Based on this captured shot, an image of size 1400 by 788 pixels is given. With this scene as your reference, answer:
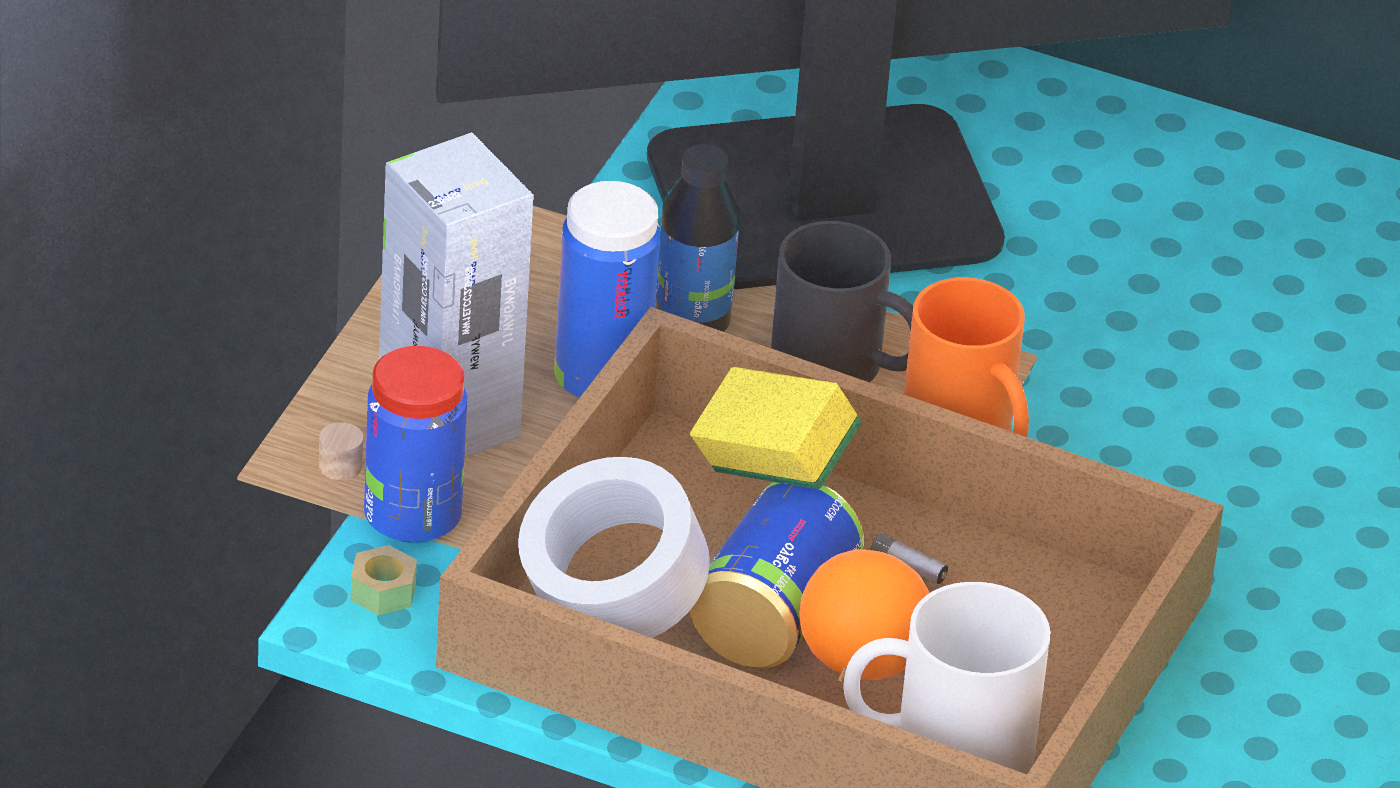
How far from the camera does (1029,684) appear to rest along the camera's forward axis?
3.774m

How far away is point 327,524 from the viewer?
5004mm

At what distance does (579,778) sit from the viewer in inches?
194.53

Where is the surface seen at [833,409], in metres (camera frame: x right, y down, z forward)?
(0.083, 0.010, 3.913)

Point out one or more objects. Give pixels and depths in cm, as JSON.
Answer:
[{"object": "can", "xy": [771, 572], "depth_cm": 386.2}, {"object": "nut", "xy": [386, 569], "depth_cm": 394.6}]

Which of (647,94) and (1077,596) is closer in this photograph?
(1077,596)

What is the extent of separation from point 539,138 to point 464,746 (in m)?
0.790

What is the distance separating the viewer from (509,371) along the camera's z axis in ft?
13.177

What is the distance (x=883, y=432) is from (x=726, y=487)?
10.9cm

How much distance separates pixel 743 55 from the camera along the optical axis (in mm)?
4165

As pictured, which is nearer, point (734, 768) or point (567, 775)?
point (734, 768)

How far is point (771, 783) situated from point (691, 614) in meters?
0.134

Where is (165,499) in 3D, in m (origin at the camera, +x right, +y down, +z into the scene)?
(-0.395, 0.078, 4.633)

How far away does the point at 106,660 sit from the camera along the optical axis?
4.617 meters

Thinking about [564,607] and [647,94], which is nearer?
[564,607]

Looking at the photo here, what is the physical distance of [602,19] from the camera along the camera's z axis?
411.7 cm

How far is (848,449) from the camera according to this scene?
4030mm

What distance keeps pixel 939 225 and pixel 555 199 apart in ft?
4.246
